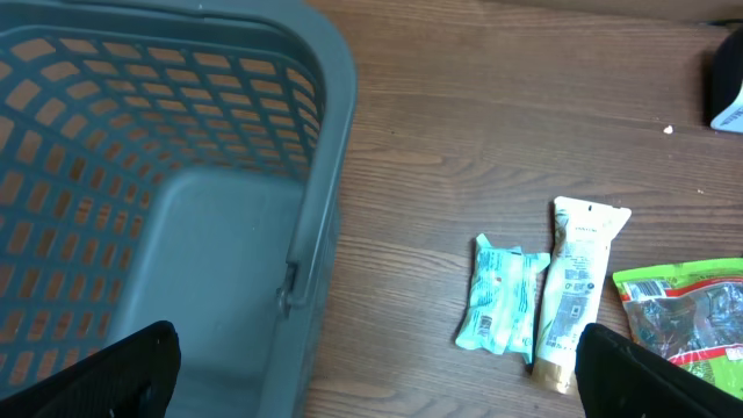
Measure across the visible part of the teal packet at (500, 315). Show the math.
True span ≈ 11.5 cm
Edges: (493, 353), (514, 248)
Span in the image = √((514 − 493)² + (353 − 248)²) = 107 px
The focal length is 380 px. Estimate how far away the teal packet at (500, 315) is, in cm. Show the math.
Depth = focal length × true span / span in the image = 380 × 11.5 / 107 = 40.8 cm
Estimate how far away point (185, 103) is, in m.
0.329
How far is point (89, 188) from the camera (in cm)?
36.4
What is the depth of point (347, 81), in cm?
20.4
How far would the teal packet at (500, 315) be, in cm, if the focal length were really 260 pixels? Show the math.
Depth = focal length × true span / span in the image = 260 × 11.5 / 107 = 27.9 cm
